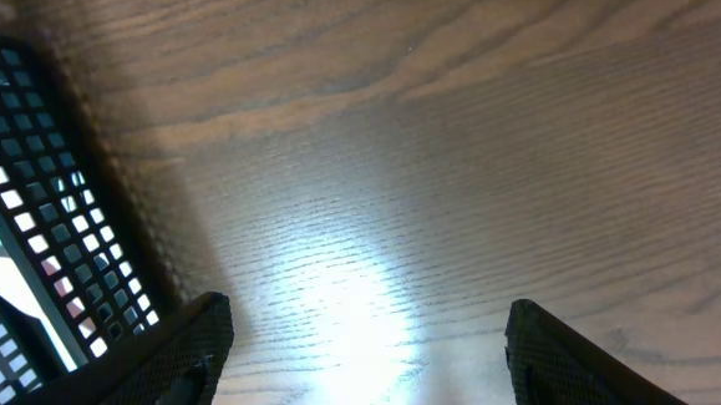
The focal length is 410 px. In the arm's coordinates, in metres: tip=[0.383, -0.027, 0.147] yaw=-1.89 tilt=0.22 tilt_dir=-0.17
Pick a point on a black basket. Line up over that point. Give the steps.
Black basket: pixel (50, 211)
Spot straight below the gripper: (376, 182)
Offset right in the image ≈ -0.172 m
Offset up in the image ≈ -0.007 m
Image right, in the arm's axes = (cos(yaw), sin(yaw)) = (cos(-1.89), sin(-1.89)) = (-0.314, -0.949)
Image up, in the arm's axes = (-sin(yaw), cos(yaw)) = (0.949, -0.314)
Move = offset right × image right + offset up × image up = -0.172 × (-0.314, -0.949) + (-0.007) × (0.949, -0.314) = (0.047, 0.165) m
Goal = tip + move = (0.383, -0.027) + (0.047, 0.165) = (0.430, 0.138) m
Length of the move = √(0.047² + 0.165²) = 0.172 m
Lined up before moving (within 0.02 m)? 0.172 ≥ 0.02, so no
